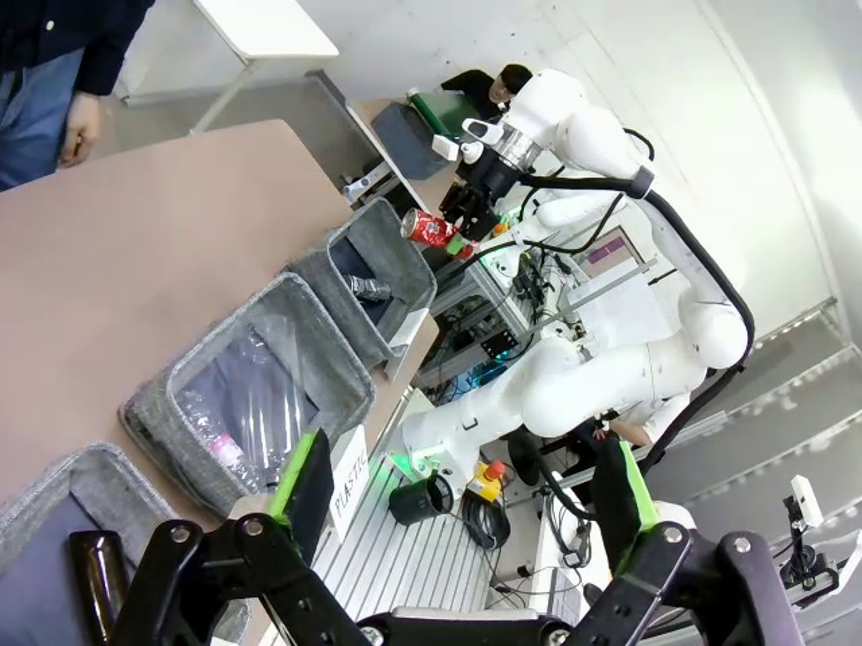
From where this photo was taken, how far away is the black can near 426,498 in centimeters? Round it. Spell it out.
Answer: eighty-nine centimetres
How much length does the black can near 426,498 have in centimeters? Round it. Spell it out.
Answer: twelve centimetres
